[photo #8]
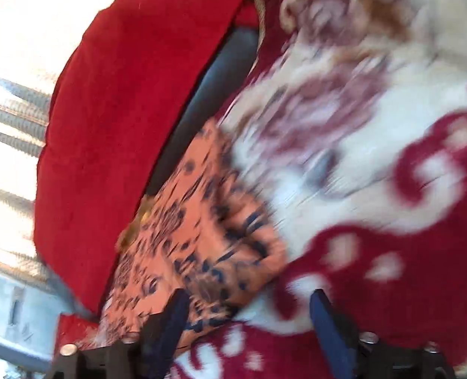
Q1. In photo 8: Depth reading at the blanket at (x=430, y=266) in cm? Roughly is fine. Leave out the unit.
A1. 8

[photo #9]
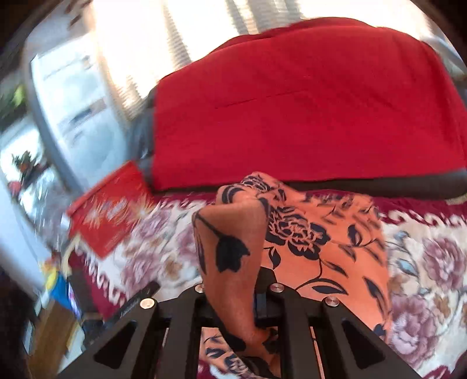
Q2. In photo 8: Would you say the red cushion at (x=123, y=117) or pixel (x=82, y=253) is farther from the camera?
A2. pixel (x=82, y=253)

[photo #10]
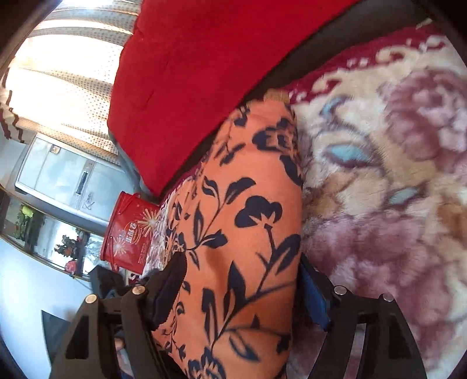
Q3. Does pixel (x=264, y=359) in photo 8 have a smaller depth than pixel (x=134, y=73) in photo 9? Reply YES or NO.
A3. YES

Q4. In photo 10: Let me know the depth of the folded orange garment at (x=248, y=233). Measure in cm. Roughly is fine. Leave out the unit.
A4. 11

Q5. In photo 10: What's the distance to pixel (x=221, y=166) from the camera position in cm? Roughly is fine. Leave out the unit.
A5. 15

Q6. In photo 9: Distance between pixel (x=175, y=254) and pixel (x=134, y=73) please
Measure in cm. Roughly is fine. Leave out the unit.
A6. 106

